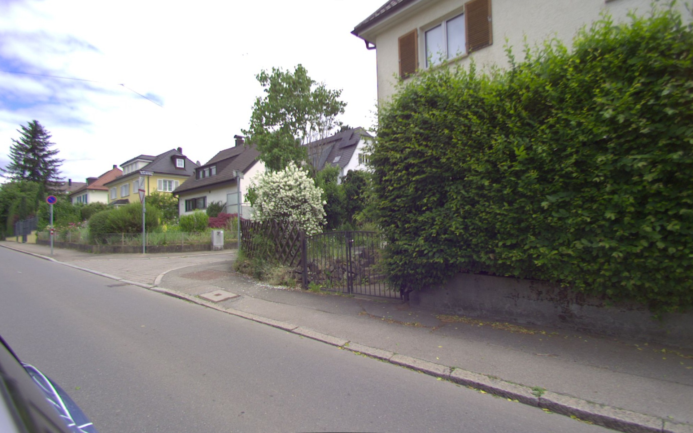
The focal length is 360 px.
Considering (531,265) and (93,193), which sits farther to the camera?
(93,193)

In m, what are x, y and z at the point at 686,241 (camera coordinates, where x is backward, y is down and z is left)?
(-3.50, 0.25, -3.36)

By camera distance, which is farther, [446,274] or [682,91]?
[446,274]

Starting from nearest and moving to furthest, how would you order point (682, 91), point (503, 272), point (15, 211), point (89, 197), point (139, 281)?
point (682, 91)
point (503, 272)
point (139, 281)
point (15, 211)
point (89, 197)

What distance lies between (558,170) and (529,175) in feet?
1.06

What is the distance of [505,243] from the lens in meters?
4.61

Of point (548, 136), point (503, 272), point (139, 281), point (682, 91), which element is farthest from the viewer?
point (139, 281)

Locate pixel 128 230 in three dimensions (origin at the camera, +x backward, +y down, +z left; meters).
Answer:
(-18.73, 0.78, 11.06)

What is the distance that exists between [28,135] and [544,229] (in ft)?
265

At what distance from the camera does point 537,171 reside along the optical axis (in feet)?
13.9

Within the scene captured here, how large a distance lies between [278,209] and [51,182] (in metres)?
71.4

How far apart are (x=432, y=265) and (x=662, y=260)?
2473 mm

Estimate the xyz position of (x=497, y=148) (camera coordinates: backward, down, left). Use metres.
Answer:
(-4.64, -0.84, -2.02)

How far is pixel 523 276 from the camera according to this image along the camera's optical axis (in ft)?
15.1

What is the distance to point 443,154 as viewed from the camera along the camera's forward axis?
5.00 meters

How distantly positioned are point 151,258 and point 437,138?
16.9 meters

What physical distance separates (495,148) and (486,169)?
0.28 metres

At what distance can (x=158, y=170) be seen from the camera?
4157cm

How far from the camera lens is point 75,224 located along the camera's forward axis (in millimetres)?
27799

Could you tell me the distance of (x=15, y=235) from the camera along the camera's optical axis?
1468 inches

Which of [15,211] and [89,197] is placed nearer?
[15,211]

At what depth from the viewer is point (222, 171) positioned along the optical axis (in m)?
32.0

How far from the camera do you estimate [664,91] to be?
11.6ft
